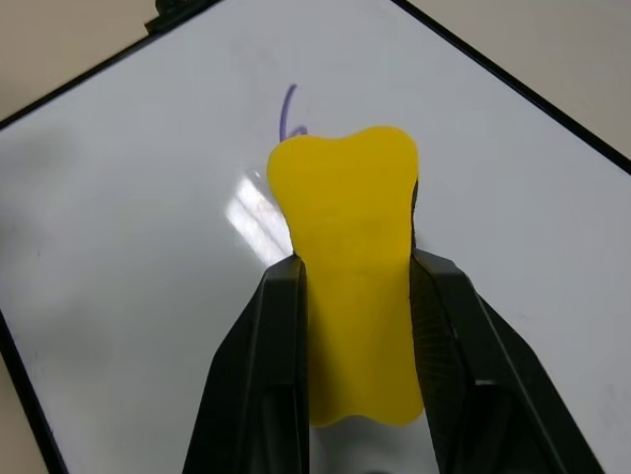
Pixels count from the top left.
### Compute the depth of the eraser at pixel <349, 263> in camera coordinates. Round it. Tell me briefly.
From the viewpoint of this photo, the eraser at pixel <349, 263> is 0.10 meters away.

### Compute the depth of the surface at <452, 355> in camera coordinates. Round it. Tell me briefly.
From the viewpoint of this photo, the surface at <452, 355> is 0.07 meters away.

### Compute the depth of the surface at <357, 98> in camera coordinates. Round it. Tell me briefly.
From the viewpoint of this photo, the surface at <357, 98> is 0.17 meters away.

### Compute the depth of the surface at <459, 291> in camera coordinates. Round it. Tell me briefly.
From the viewpoint of this photo, the surface at <459, 291> is 0.08 meters away.

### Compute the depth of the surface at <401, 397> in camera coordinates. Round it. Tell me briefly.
From the viewpoint of this photo, the surface at <401, 397> is 0.09 meters away.

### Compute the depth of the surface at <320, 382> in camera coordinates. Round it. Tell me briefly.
From the viewpoint of this photo, the surface at <320, 382> is 0.09 meters away.

